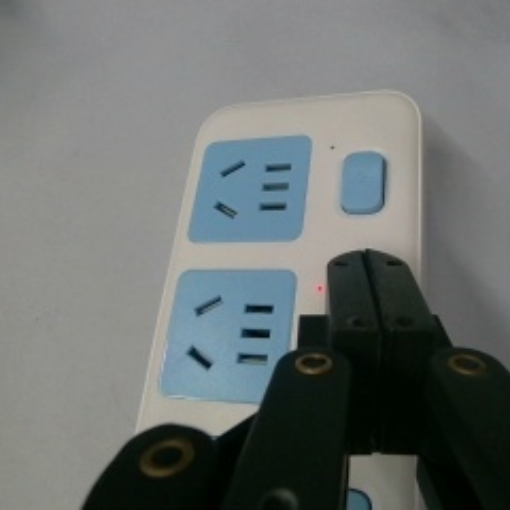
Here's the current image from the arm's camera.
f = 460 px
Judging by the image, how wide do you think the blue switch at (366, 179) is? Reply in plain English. Somewhere near 1.1 centimeters.
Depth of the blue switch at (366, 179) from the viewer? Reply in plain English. It's 12.3 centimeters away.
